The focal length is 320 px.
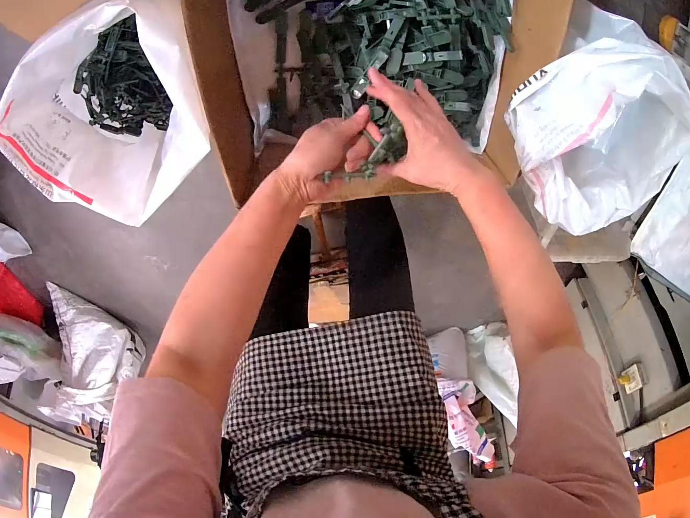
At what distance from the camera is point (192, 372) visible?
248 mm

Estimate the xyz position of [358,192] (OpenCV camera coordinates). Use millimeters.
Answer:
(22, -109, 514)

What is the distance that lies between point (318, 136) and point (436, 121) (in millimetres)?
130

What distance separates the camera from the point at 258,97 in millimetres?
525

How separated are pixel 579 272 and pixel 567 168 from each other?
2.304 feet

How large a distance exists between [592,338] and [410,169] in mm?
1044

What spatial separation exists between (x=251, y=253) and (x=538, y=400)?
29.5 cm

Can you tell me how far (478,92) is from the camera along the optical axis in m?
0.492

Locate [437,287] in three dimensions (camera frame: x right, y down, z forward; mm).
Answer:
(372, 113, 1253)

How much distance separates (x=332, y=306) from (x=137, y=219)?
0.576 meters

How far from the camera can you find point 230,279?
0.282 meters

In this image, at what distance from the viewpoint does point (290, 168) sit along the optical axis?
318mm

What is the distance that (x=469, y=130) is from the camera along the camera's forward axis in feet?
1.861

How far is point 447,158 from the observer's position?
1.029ft

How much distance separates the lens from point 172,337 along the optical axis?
254mm

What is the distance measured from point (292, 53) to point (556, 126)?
17.26 inches

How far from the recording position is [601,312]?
0.913m

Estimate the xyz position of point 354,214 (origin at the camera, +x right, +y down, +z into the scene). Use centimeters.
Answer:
(1.9, -9.3, 65.9)
